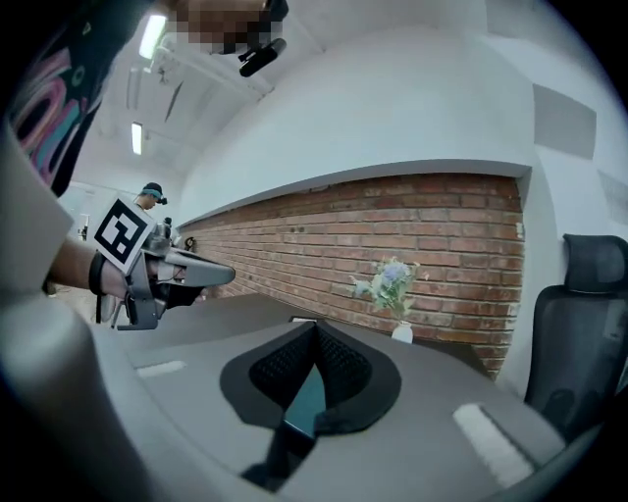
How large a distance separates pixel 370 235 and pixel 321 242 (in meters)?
0.248

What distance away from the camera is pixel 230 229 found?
4.211 ft

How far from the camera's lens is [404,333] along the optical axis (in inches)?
13.51

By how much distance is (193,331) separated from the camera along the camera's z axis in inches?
14.51

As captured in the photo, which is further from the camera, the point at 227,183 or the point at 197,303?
the point at 227,183

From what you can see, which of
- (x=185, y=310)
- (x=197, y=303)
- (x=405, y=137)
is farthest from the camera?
(x=197, y=303)

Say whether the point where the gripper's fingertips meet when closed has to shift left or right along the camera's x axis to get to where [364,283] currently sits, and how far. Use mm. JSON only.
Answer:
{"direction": "right", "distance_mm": 158}

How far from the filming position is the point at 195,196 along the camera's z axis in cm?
179.9

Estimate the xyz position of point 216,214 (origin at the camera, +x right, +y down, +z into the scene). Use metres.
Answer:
(-1.197, -0.388, 1.533)

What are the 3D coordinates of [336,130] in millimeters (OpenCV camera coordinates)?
(92, -561, 601)

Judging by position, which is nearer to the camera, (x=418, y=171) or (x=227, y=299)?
(x=418, y=171)

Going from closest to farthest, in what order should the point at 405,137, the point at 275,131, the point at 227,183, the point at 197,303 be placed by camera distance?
the point at 405,137 < the point at 197,303 < the point at 275,131 < the point at 227,183

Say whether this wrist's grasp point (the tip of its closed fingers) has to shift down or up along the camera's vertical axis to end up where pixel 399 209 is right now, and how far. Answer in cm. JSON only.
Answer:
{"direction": "up", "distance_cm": 21.0}

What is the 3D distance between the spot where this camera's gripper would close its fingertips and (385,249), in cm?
55.6

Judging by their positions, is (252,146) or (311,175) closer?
(311,175)

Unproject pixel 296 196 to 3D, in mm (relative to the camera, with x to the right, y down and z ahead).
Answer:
(-124, -307, 869)

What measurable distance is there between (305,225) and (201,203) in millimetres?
1647

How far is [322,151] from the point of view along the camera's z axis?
63.3cm

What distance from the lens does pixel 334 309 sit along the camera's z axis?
669 mm

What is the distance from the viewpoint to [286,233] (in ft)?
2.903

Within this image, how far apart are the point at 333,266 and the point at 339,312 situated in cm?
22.2

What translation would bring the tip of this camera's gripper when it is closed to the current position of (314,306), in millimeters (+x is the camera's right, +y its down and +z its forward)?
(-6, 255, 621)

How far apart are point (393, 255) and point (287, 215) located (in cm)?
63.8

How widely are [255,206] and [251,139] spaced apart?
61.6 centimetres

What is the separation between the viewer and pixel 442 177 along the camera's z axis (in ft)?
1.523

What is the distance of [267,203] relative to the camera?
1.013 metres

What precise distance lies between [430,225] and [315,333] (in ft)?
1.992
